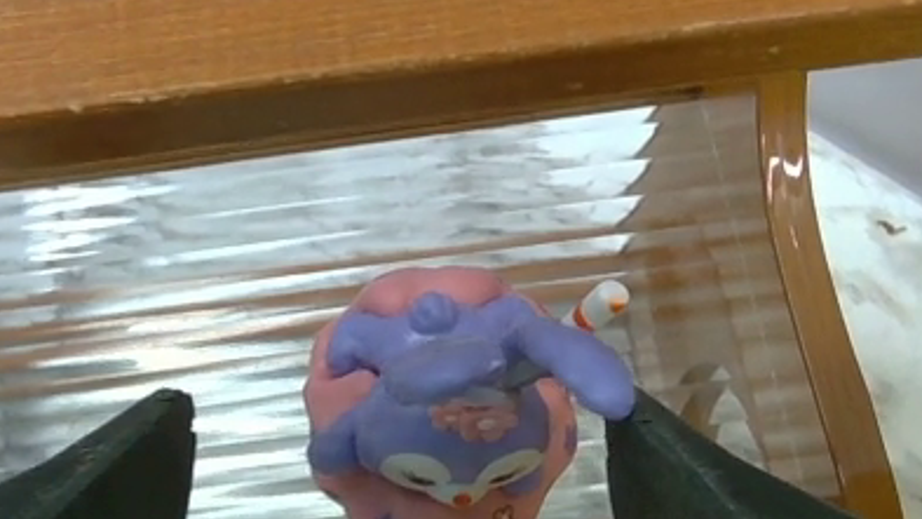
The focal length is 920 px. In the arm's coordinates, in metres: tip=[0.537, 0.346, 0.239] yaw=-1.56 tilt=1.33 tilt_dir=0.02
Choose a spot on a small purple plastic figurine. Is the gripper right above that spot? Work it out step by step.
Small purple plastic figurine: pixel (439, 391)
Going straight down, the gripper lands at: (395, 411)
Gap right in the picture ≈ 0.007 m
Gap up in the picture ≈ 0.002 m
Picture right, in the arm's axes = (cos(yaw), sin(yaw)) = (cos(-1.56), sin(-1.56)) = (0.011, -1.000)
Picture up, in the arm's axes = (-sin(yaw), cos(yaw)) = (1.000, 0.011)
Move = gap right × picture right + gap up × picture up = 0.007 × (0.011, -1.000) + 0.002 × (1.000, 0.011) = (0.002, -0.007) m
New position = tip + move = (0.537, 0.346) + (0.002, -0.007) = (0.539, 0.339) m
Distance to move = √(0.002² + (-0.007)²) = 0.007 m
Lined up (within 0.02 m)? 0.007 < 0.02, so yes
